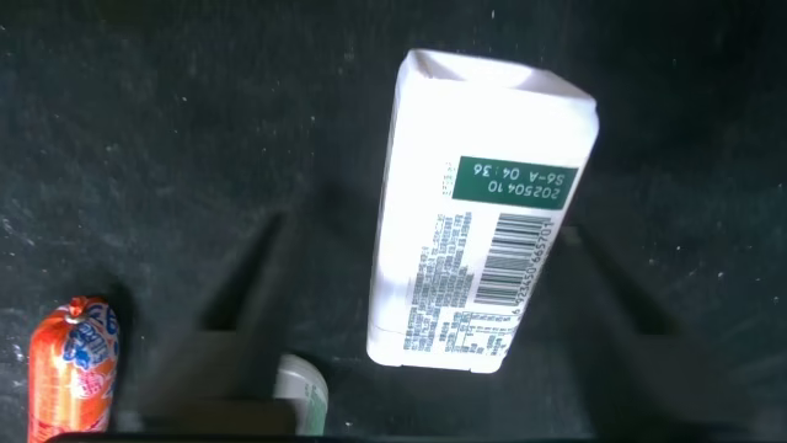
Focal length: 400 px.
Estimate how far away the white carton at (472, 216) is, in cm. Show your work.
Physical span ≈ 4.0 cm
Opposite edges: (380, 204), (560, 229)
Span in pixels = √((560 − 380)² + (229 − 204)²) = 182 px
Distance from the camera = focal length × physical span ÷ span in pixels = 400 × 4.0 ÷ 182 = 8.8 cm
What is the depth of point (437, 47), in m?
0.104
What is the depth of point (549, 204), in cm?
8.4
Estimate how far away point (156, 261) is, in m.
0.150
